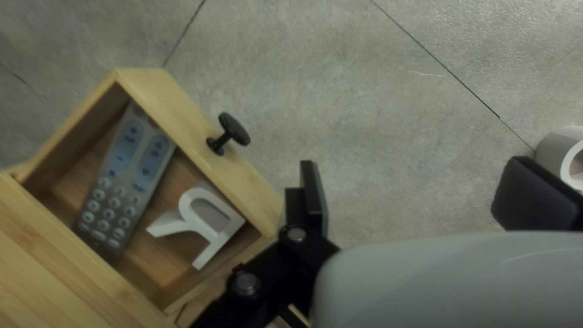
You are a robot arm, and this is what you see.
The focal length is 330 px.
What's the camera depth reading for the black knob at 233,129, in inches? ~9.7 in
What's the camera depth reading for the remote at 128,182, in inches? ~11.0 in
What's the camera depth reading for the point at 419,155, in inches? ~13.8 in
What's the camera depth reading for the point at 331,315, in inches? ~2.7 in
What's the camera depth reading for the point at 317,179, in inches? ~5.1 in
What's the camera depth reading for the point at 188,261, in inches? ~12.5 in
Has the point at 177,298 got more than 5 in of space between it and the camera? Write 1 for yes and 0 for no. 1
How far into the scene is the point at 473,305, counting from the camera, in inches? ~2.6 in
